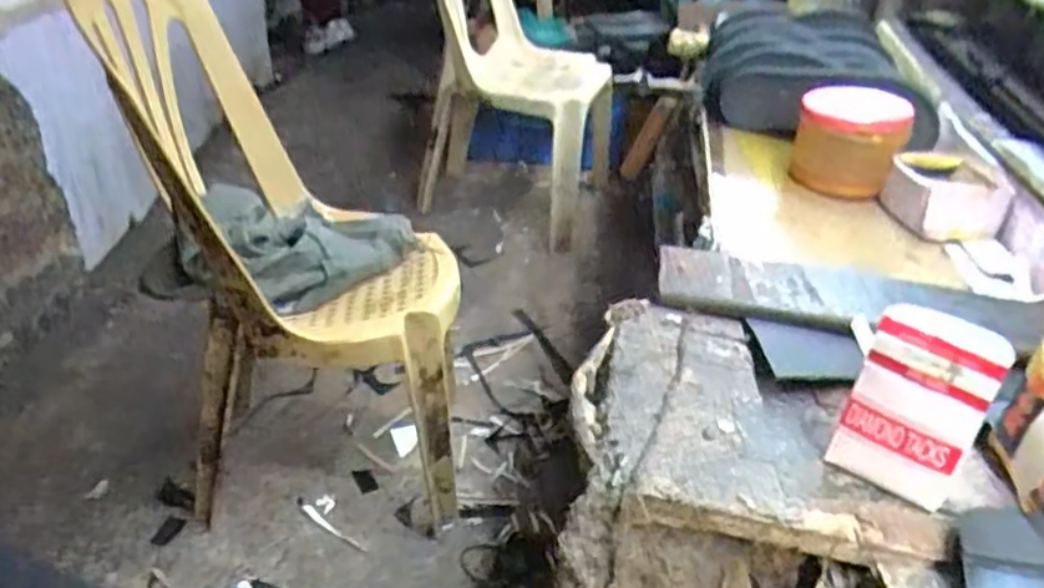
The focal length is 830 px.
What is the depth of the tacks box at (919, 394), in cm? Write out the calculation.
Opposite edges: (955, 316), (873, 484)
Physical size ≈ 11.8 cm
Apparent size = √((955 − 873)² + (484 − 316)²) = 187 px
Distance = focal length × physical size / apparent size = 830 × 11.8 / 187 = 52.4 cm
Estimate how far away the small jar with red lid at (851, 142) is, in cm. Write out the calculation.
Opposite edges: (793, 142), (908, 142)
Physical size ≈ 13.3 cm
Apparent size = 908 − 793 = 115 px
Distance = focal length × physical size / apparent size = 830 × 13.3 / 115 = 96.0 cm
